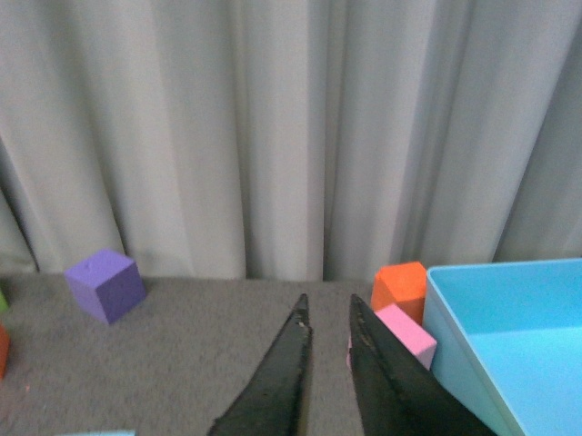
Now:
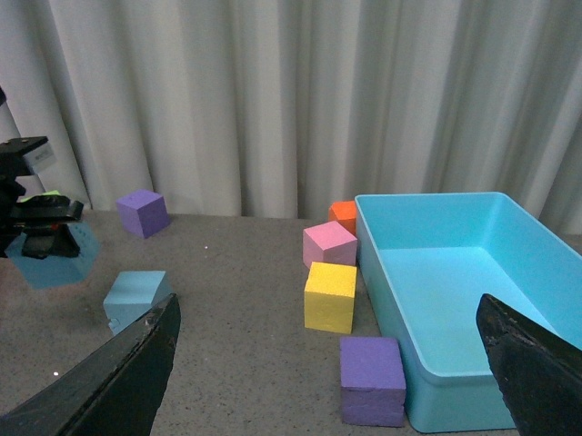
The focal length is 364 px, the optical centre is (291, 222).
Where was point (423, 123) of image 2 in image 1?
[504, 152]
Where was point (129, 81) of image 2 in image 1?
[79, 96]
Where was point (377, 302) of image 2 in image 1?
out of view
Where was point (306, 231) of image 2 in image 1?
hidden
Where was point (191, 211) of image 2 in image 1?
[176, 272]
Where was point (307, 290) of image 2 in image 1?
out of view
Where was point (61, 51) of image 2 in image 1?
out of view
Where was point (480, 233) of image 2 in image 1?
out of view
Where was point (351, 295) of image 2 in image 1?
out of view
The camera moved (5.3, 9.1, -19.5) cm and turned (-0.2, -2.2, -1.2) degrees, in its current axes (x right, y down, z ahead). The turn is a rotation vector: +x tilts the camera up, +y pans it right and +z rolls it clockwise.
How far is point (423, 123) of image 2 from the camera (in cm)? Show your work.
Match in image 1: (504, 152)
Lens distortion: small
Without the rotation = (504, 152) rotated by (0.2, 2.2, 1.2) degrees = (525, 154)
Shift in x = 525 − 423 = 102 px
Pixels from centre = 525 − 291 = 234 px
Depth = (focal length × move right − pixels from centre × move ahead) ÷ shift = (364 × 5.3 − 234 × (-19.5)) ÷ 102 = (1929.2 − (-4563)) ÷ 102 = 6492.2 ÷ 102 = 63.6 cm
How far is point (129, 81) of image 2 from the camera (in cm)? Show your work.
Match in image 1: (79, 96)
Lens distortion: small
Without the rotation = (79, 96) rotated by (0.2, 2.2, 1.2) degrees = (100, 93)
Shift in x = 100 − 129 = -29 px
Pixels from centre = 100 − 291 = -191 px
Depth = (focal length × move right − pixels from centre × move ahead) ÷ shift = (364 × 5.3 − (-191) × (-19.5)) ÷ (-29) = (1929.2 − 3724.5) ÷ (-29) = -1795.3 ÷ (-29) = 61.9 cm
